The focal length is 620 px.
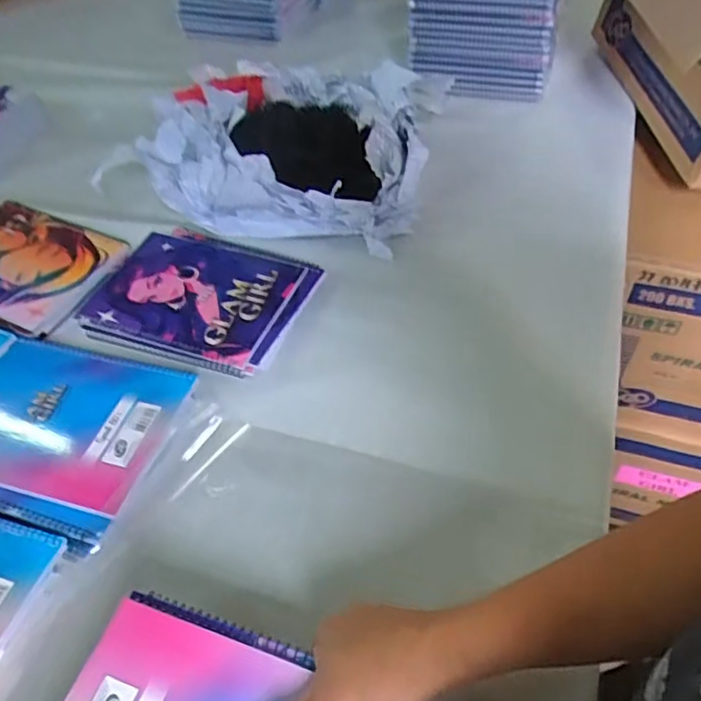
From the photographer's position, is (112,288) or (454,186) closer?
(112,288)

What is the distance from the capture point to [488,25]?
858 mm

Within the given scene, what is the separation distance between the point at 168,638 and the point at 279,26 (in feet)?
3.231

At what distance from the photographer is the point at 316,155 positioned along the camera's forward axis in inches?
27.24

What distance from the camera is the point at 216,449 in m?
0.538

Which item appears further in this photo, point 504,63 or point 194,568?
point 504,63

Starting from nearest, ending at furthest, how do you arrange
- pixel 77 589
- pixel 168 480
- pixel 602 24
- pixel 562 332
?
1. pixel 77 589
2. pixel 168 480
3. pixel 562 332
4. pixel 602 24

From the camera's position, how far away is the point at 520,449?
51.8cm

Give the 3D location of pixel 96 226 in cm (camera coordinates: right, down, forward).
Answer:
(-31.0, -15.2, 75.3)

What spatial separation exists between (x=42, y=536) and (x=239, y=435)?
17.1 cm

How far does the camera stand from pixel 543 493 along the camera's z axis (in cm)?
49.1

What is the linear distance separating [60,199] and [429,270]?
49.0 cm

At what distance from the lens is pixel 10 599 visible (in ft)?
1.454

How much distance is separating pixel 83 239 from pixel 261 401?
0.319m

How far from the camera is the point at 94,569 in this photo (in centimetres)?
46.4

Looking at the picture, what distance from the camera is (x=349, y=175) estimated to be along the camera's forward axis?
0.690m

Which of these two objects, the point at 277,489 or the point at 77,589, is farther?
the point at 277,489

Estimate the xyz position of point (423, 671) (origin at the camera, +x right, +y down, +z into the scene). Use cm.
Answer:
(3.8, 16.9, 32.5)

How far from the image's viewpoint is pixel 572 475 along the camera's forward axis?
0.494 metres

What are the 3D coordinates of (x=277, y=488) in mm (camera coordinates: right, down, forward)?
(-61, 116, 515)

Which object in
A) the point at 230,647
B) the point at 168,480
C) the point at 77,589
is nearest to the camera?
the point at 230,647

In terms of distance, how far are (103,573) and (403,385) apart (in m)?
0.291

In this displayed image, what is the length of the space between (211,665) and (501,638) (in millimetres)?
171
